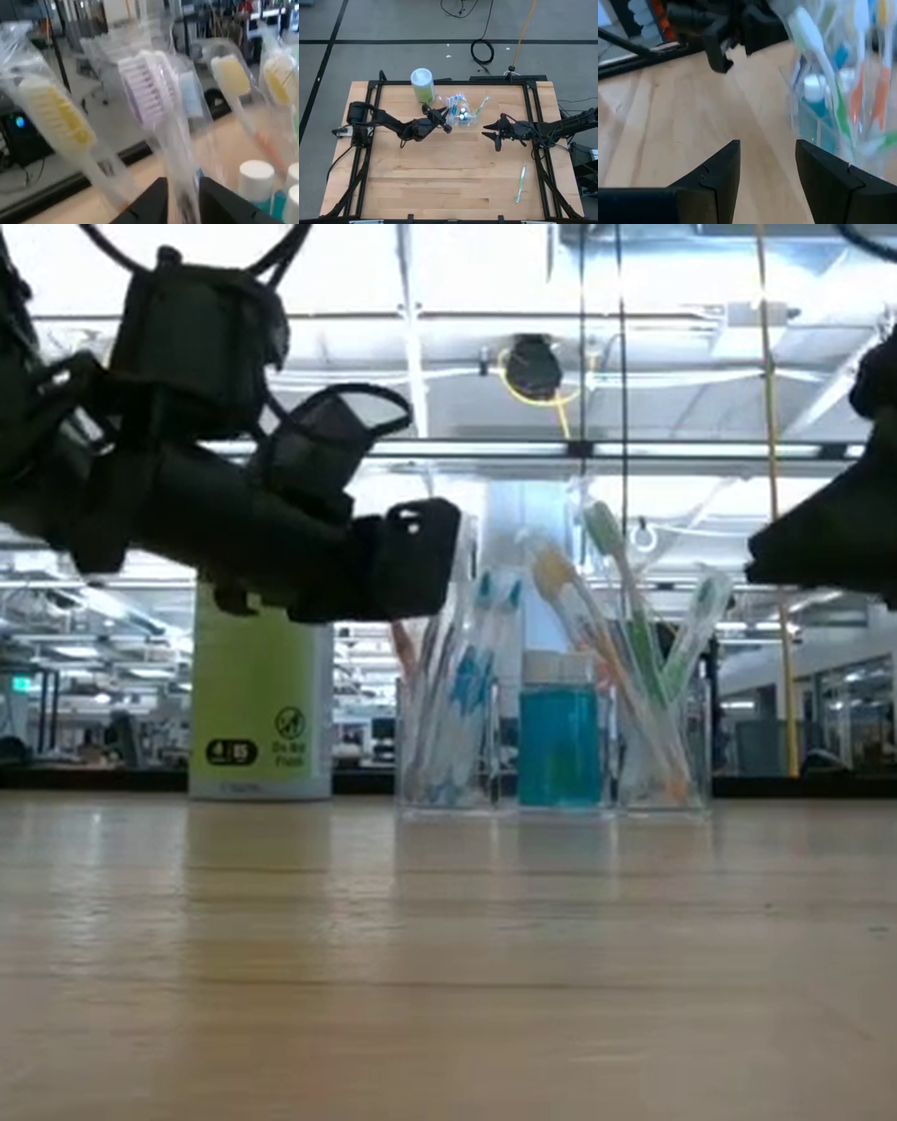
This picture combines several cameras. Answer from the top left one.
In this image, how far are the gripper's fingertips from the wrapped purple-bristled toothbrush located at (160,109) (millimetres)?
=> 34 mm, roughly.
